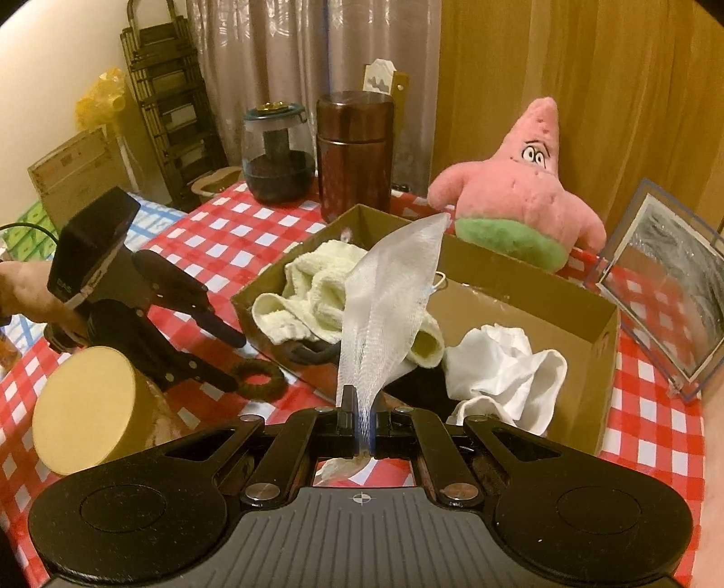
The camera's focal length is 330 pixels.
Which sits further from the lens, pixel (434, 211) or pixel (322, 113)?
pixel (434, 211)
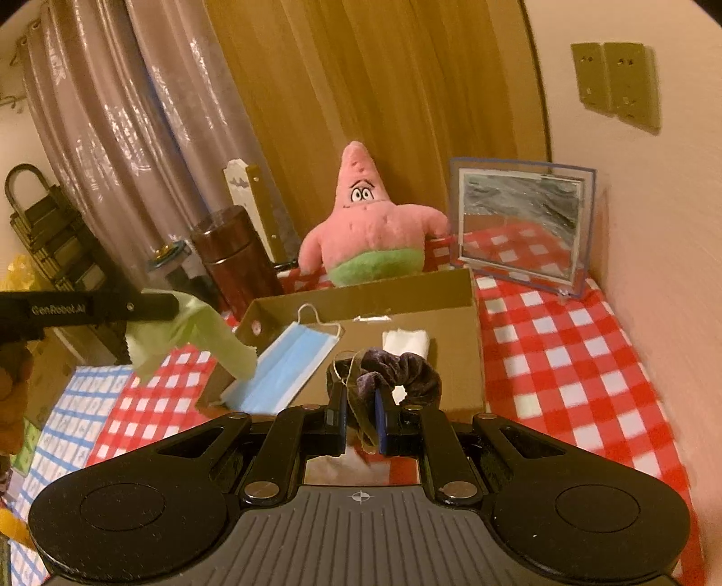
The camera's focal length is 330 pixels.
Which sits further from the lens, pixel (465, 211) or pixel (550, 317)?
pixel (465, 211)
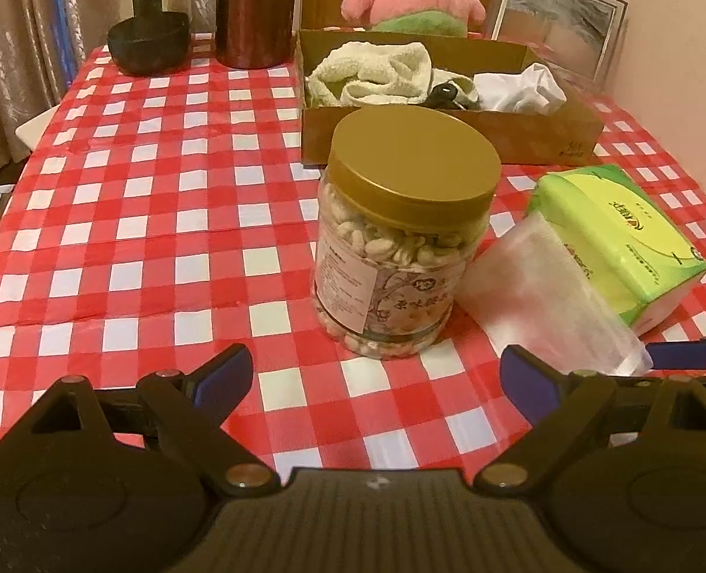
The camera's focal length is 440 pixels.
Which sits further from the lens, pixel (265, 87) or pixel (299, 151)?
pixel (265, 87)
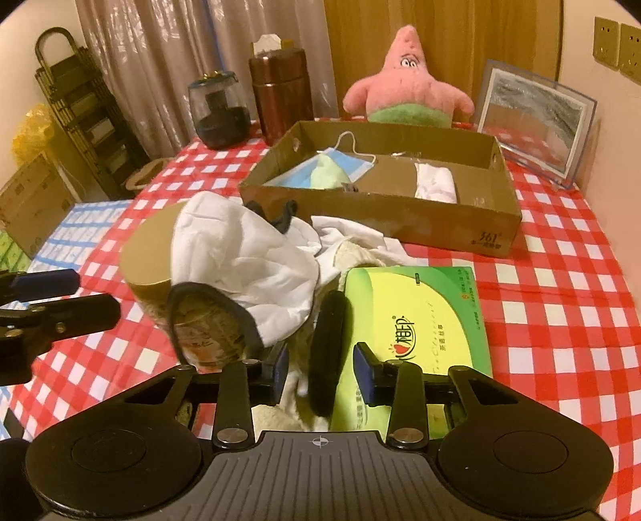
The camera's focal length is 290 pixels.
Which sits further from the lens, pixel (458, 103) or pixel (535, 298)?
pixel (458, 103)
